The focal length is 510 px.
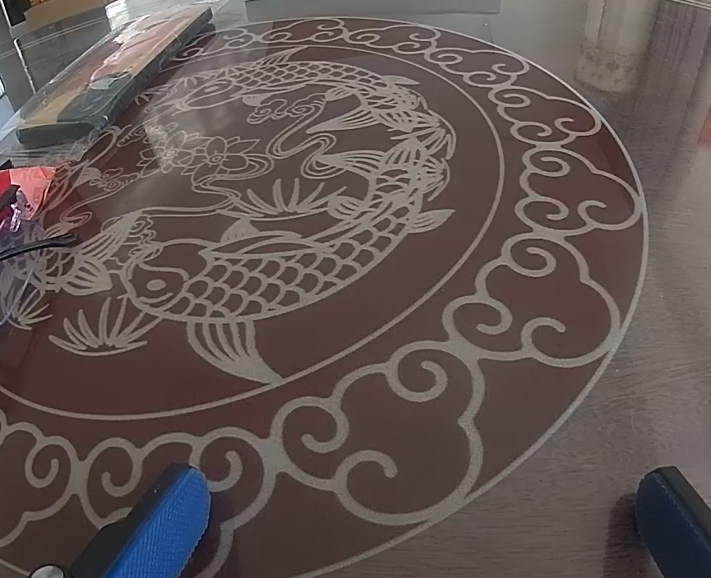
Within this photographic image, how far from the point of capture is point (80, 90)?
0.858 feet

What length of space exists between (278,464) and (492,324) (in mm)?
72

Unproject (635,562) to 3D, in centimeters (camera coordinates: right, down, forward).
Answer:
(6.6, 6.6, 9.5)

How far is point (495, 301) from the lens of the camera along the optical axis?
14.9cm

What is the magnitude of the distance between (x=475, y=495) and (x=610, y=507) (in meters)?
0.035

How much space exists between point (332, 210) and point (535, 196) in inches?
2.96

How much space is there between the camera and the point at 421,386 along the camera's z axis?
134 mm

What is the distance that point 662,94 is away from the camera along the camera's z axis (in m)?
0.230

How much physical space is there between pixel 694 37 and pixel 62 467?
460 millimetres

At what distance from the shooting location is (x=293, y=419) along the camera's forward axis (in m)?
0.131

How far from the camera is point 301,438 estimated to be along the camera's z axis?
12.7 cm

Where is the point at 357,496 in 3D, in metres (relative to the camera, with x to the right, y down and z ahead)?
(0.000, 0.050, 0.116)

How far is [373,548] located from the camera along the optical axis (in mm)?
107

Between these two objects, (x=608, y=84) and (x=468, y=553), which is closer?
(x=468, y=553)

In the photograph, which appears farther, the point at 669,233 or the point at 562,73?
the point at 562,73

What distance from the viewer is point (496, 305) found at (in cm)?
14.8

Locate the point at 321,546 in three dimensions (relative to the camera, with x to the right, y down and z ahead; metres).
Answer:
(-0.009, 0.060, 0.109)

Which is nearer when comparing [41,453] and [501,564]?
[501,564]

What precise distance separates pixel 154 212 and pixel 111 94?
113 millimetres

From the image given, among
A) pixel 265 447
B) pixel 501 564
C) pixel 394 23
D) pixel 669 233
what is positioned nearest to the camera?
pixel 501 564

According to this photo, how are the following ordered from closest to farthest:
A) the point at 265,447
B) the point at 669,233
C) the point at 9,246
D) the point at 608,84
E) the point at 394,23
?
the point at 265,447 → the point at 669,233 → the point at 9,246 → the point at 608,84 → the point at 394,23

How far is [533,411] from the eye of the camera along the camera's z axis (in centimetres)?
12.5

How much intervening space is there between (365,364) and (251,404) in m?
0.033
